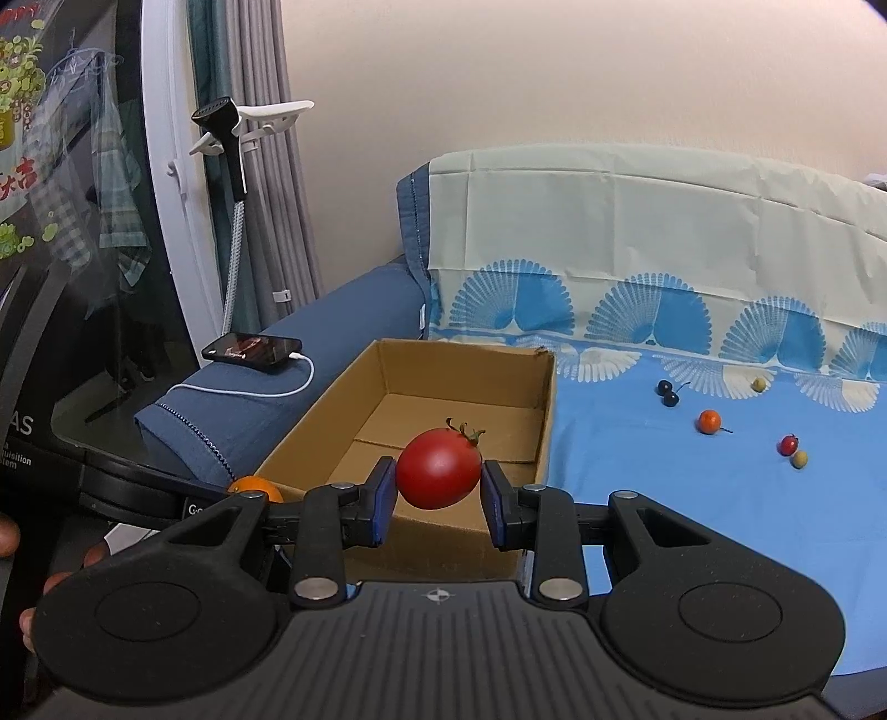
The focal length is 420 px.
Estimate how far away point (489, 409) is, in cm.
64.7
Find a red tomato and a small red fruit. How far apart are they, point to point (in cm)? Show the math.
Red tomato: at (438, 468), depth ≈ 13.4 cm
Small red fruit: at (786, 448), depth ≈ 47.1 cm
Offset in the image plane ≈ 54.9 cm
Depth offset = 47.1 - 13.4 = 33.7 cm
Distance = √(offset in the image plane² + depth offset²) = √(54.9² + 33.7²) = 64.4 cm
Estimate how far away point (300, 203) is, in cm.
116.1
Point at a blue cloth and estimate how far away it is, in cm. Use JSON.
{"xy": [380, 303], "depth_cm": 79.6}
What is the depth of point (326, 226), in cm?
121.2
